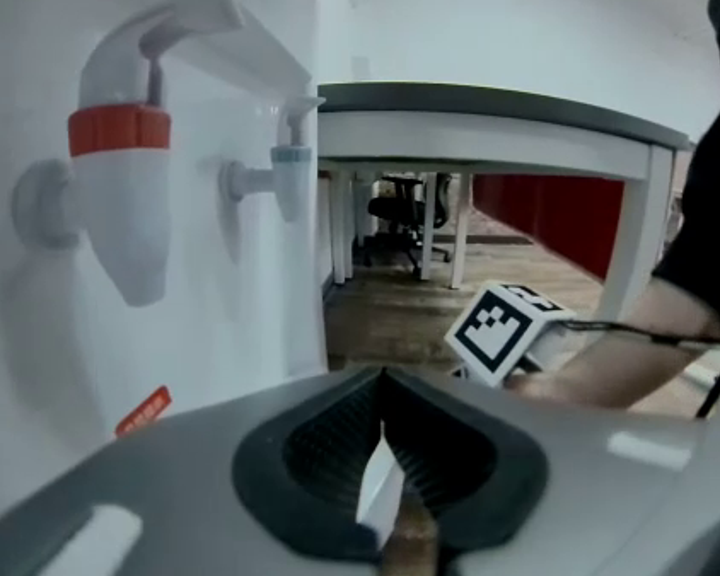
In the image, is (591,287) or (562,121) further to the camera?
(591,287)

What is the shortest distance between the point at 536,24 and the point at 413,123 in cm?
252.8

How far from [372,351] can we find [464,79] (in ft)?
6.711

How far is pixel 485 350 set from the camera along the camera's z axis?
0.188 m

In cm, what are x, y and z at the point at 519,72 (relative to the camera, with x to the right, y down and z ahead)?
(127.4, -166.4, 137.7)

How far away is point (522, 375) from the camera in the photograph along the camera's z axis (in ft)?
0.596

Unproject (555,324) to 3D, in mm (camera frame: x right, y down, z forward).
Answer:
(145, 32, 166)

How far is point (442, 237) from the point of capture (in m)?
2.069

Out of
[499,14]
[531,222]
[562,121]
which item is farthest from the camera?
[499,14]

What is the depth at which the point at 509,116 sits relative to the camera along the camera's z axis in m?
0.195

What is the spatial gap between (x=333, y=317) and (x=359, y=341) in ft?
0.658

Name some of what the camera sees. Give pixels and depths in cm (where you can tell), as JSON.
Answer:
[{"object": "office chair", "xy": [403, 213], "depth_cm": 155.3}, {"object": "red tap", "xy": [115, 183]}]

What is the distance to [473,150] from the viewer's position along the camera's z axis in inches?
8.76

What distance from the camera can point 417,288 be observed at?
1.407m

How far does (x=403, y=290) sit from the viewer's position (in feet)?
4.588

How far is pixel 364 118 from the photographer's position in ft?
0.717

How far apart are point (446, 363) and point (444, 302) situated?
444 millimetres

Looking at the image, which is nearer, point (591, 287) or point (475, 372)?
point (475, 372)
